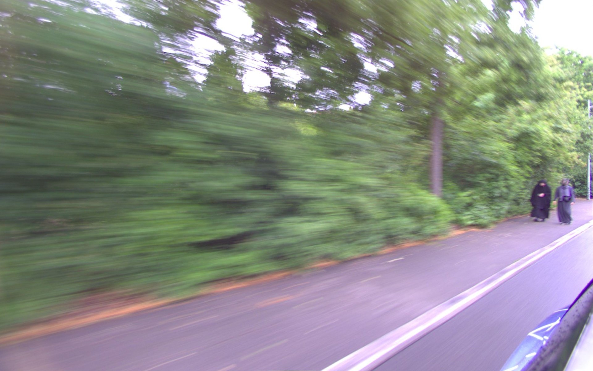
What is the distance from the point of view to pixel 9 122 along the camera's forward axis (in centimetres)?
266

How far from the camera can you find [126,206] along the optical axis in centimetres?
332

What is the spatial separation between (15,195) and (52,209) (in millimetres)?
335

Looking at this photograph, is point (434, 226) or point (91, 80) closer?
point (91, 80)

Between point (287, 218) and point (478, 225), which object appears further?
point (478, 225)

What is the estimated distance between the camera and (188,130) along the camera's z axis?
3.36 metres

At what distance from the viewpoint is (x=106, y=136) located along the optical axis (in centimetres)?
338

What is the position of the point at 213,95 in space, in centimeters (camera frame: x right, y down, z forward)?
(-84, -89, 325)

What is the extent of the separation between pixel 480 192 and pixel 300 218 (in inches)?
293

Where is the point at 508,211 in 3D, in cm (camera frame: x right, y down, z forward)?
(819, 106, 1163)

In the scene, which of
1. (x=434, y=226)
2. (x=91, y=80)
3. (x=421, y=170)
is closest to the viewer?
(x=91, y=80)

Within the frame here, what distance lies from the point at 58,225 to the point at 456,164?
10465 millimetres

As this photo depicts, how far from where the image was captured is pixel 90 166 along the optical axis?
301 centimetres

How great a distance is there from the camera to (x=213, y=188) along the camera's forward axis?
3.52 metres

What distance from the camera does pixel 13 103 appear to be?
8.77 ft

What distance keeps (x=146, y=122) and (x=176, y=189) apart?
800mm

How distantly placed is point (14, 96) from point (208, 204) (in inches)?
83.9

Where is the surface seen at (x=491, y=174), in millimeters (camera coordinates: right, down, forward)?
(6291, -227, 9675)

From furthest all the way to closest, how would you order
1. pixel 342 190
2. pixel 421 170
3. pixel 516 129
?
pixel 421 170 → pixel 516 129 → pixel 342 190

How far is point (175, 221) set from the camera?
3.65 m

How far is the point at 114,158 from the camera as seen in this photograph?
3.13 metres

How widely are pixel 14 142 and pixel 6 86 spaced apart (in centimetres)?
44

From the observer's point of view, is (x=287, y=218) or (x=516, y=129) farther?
(x=516, y=129)
